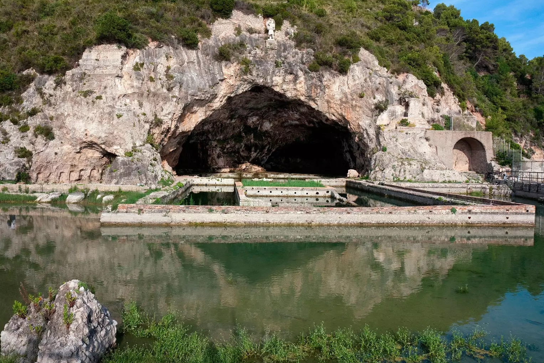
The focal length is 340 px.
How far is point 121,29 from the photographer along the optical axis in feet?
79.7

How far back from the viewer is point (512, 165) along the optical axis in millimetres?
28354

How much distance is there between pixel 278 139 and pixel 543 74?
35.6m

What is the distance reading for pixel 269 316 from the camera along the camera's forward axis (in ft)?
20.1

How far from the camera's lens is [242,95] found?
3118 centimetres

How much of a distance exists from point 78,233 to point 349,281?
9.38 meters

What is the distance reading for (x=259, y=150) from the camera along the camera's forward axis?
40.9 metres

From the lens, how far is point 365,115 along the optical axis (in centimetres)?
3024

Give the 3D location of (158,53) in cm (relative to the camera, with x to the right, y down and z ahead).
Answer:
(-846, -955, 2564)

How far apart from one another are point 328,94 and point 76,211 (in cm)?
2201

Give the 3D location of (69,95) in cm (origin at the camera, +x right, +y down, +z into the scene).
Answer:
(-1403, -597, 2375)

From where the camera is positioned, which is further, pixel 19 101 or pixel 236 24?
pixel 236 24

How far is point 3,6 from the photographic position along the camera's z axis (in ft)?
98.7

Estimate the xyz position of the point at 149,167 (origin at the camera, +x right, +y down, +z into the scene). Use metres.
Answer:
(-8.25, -0.95, 23.07)

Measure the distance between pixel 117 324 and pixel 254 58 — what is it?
26.3 meters

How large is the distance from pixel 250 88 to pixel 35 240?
21.9 metres

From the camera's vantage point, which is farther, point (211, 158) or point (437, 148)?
point (211, 158)

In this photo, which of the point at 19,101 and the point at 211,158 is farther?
the point at 211,158

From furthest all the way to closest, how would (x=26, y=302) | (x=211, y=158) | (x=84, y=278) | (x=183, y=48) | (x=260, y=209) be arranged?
1. (x=211, y=158)
2. (x=183, y=48)
3. (x=260, y=209)
4. (x=84, y=278)
5. (x=26, y=302)

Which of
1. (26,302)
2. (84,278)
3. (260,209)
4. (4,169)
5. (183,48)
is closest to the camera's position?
(26,302)

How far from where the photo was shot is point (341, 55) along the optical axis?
29905mm

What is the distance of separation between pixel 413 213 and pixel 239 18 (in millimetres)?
23823

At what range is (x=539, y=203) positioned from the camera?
20.8 metres
